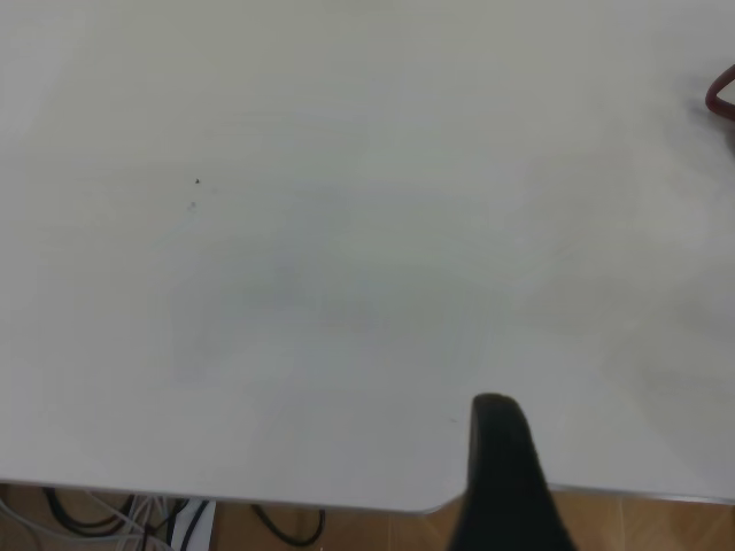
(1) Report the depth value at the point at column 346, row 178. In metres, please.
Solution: 0.573 metres.
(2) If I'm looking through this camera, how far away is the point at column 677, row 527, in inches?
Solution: 58.0 inches.
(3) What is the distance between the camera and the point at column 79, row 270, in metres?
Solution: 0.525 metres.
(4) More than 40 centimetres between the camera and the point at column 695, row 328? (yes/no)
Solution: Yes.
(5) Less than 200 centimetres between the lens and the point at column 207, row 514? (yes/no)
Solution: Yes.
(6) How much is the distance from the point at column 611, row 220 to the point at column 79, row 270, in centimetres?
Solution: 41.1 centimetres.
